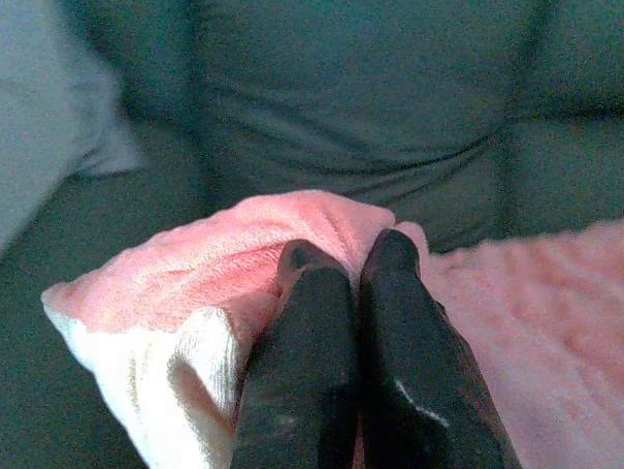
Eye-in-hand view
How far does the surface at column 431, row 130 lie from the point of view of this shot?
In this image, the depth of the surface at column 431, row 130 is roughly 625 mm.

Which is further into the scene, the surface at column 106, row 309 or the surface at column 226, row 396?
Looking at the surface at column 106, row 309 and the surface at column 226, row 396, the one further back is the surface at column 106, row 309.

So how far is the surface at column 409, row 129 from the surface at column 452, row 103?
A string stretched from the surface at column 409, row 129 to the surface at column 452, row 103 would measure 77 mm.

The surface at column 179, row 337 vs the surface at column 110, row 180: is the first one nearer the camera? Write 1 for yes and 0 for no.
1

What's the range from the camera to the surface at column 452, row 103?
The surface at column 452, row 103 appears at a camera distance of 620 mm.

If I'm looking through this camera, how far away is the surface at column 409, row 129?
The surface at column 409, row 129 sits 614 mm from the camera.

